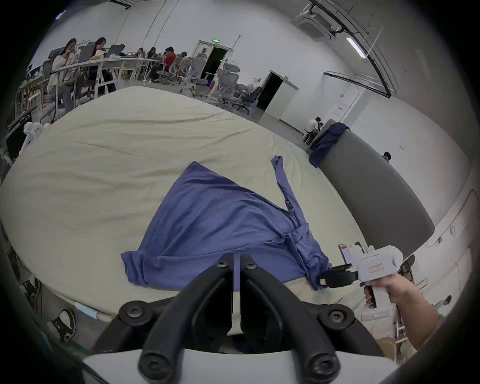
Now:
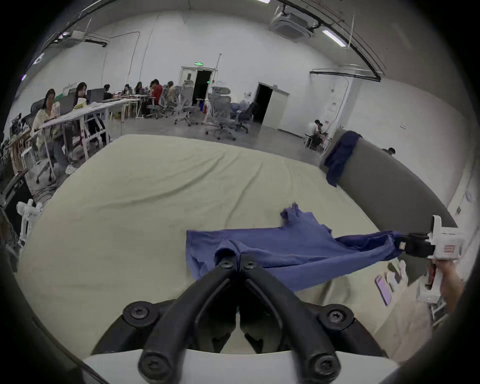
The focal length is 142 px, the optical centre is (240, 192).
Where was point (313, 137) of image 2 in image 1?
[311, 133]
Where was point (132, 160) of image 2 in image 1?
[140, 100]
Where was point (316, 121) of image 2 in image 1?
[318, 118]
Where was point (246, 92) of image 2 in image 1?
[256, 77]
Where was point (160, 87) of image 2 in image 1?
[173, 55]
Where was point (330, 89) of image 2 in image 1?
[340, 94]
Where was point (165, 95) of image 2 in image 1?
[176, 64]
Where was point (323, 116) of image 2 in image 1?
[326, 117]
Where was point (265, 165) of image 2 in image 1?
[253, 130]
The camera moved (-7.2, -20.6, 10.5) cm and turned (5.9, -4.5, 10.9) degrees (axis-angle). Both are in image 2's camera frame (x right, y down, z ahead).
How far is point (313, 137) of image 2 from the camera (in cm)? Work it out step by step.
In image 1: (311, 133)
Lens distortion: too large to triangulate
Depth ≈ 520.9 cm
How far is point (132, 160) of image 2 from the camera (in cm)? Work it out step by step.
In image 1: (140, 100)
Lens distortion: too large to triangulate
Depth ≈ 62.5 cm
